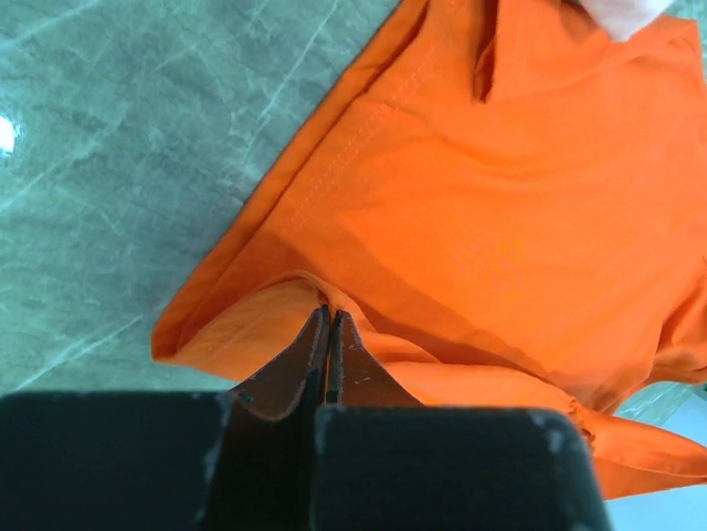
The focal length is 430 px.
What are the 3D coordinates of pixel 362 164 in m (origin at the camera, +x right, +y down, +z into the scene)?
(0.005, -0.050, 0.208)

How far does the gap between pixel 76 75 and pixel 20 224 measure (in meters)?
0.06

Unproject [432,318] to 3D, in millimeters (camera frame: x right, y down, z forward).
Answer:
(54, 33, 291)

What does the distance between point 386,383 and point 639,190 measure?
1.136 ft

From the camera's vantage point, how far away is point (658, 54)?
0.26m

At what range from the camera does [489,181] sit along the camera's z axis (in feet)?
0.82

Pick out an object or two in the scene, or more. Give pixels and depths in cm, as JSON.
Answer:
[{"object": "orange t-shirt", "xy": [497, 211], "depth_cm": 26.9}]

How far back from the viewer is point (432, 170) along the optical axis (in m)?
0.23

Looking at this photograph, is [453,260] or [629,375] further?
[629,375]

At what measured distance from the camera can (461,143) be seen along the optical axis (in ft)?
0.74

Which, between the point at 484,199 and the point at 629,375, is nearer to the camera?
the point at 484,199

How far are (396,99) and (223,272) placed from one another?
11.2 centimetres

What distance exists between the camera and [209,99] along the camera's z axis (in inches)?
6.47

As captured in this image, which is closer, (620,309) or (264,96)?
(264,96)

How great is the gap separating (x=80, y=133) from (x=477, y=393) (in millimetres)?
312

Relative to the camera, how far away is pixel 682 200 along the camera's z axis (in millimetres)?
379

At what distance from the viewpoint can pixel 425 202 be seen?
0.782ft

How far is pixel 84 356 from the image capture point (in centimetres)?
19.3
